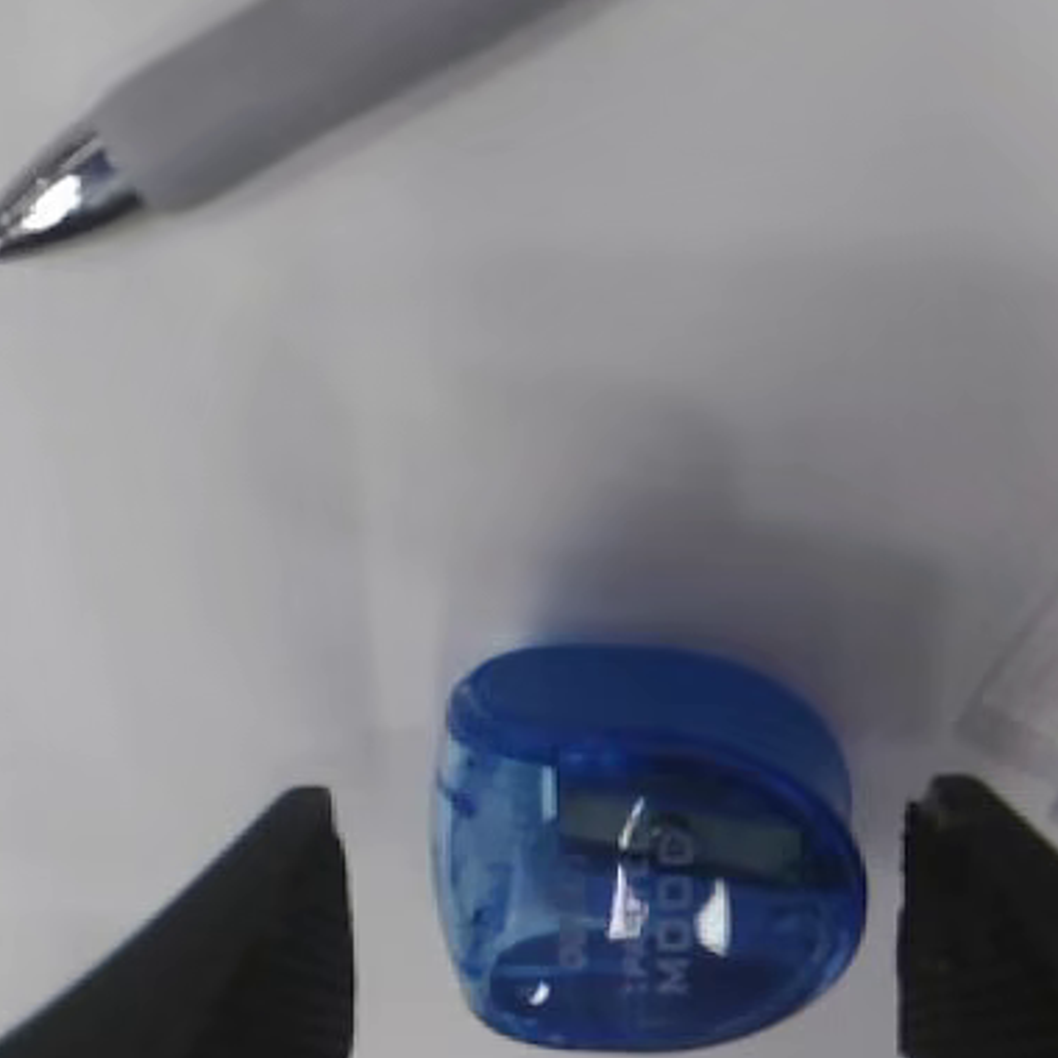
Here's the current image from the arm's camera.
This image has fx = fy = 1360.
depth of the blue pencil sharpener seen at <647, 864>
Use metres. The camera is 0.122 metres from the blue pencil sharpener seen at <647, 864>.
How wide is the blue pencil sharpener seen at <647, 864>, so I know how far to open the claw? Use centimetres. About 3.8 centimetres.
